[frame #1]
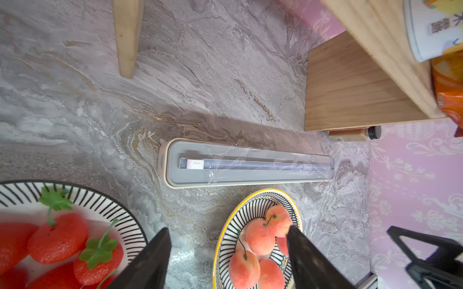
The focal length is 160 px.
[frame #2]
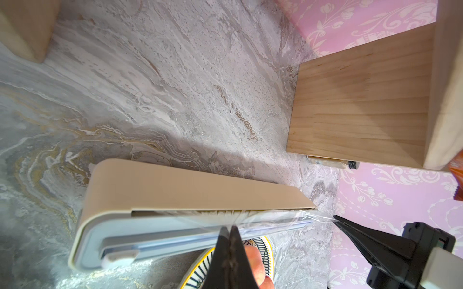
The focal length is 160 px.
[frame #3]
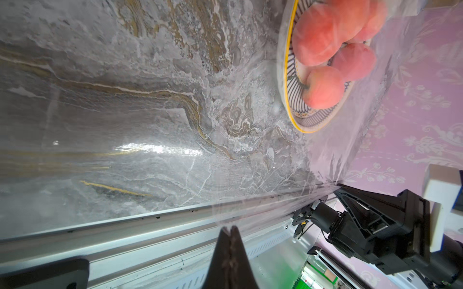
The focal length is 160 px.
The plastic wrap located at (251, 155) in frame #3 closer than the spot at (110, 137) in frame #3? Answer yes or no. no
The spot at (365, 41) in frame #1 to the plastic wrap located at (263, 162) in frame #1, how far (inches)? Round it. 7 inches
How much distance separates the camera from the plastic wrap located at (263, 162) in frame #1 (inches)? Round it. 10 inches
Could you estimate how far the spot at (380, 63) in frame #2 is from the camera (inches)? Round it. 11 inches
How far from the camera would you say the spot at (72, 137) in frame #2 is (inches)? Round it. 5 inches
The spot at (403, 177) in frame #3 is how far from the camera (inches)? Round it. 23 inches
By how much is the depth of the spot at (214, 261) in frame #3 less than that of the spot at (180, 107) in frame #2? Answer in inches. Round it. 5 inches
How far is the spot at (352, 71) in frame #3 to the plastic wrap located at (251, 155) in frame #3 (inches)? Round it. 7 inches
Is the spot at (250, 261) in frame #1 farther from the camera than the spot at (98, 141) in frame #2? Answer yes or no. yes
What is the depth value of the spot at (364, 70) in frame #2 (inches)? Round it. 11 inches
